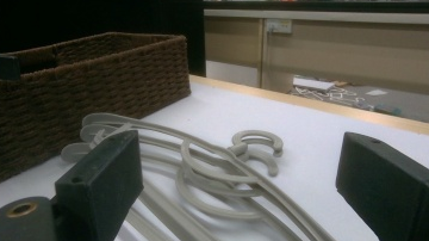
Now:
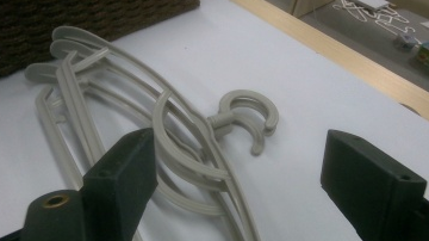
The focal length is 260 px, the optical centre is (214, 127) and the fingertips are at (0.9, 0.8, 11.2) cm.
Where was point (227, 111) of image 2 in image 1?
[240, 143]
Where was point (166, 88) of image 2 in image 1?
[185, 138]
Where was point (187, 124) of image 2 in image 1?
[212, 161]
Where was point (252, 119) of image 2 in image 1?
[261, 153]
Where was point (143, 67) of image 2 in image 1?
[161, 128]
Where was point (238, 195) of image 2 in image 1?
[276, 191]
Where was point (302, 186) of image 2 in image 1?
[319, 196]
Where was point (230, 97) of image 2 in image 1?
[239, 135]
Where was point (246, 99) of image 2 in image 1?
[252, 137]
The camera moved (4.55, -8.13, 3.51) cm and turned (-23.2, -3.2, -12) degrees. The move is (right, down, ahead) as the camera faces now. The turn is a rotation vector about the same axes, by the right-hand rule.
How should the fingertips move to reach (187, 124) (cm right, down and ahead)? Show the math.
Same point in image 1: (212, 161)
Lens distortion: small
Without the rotation = (212, 161) rotated by (23.2, 3.2, 12) degrees = (231, 55)
Shift in y = 55 - 124 = -69 px
Pixels from centre = 55 - 127 = -72 px
Depth = (focal length · move down - pixels from centre · move ahead) / shift = (260 · (-8.13) - (-72) · 3.51) / (-69) = (-2113.8 - (-252.72)) / (-69) = -1861.08 / (-69) = 27.0 cm
Right of the camera = (x - centre x) · depth / focal length = (187 - 214) · 27.0 / 260 = -2.8 cm
Down from the camera = (y - centre y) · depth / focal length = (124 - 127) · 27.0 / 260 = -0.3 cm
From the fingertips = (right, down, depth) - fingertips = (-2.8, -0.3, 27.0) - (0.9, 0.8, 11.2) = (-3.7, -1.1, 15.8) cm
Between the fingers? no
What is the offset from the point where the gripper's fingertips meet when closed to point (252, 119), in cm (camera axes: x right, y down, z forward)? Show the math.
Same point in image 1: (261, 153)
Lens distortion: small
Without the rotation = (261, 153) rotated by (23.2, 3.2, 12) degrees = (283, 57)
Shift in y = 57 - 119 = -62 px
Pixels from centre = 57 - 127 = -70 px
Depth = (focal length · move down - pixels from centre · move ahead) / shift = (260 · (-8.13) - (-70) · 3.51) / (-62) = (-2113.8 - (-245.7)) / (-62) = -1868.1 / (-62) = 30.1 cm
Right of the camera = (x - centre x) · depth / focal length = (252 - 214) · 30.1 / 260 = 4.4 cm
Down from the camera = (y - centre y) · depth / focal length = (119 - 127) · 30.1 / 260 = -0.9 cm
From the fingertips = (right, down, depth) - fingertips = (4.4, -0.9, 30.1) - (0.9, 0.8, 11.2) = (3.5, -1.7, 18.9) cm
Between the fingers? no
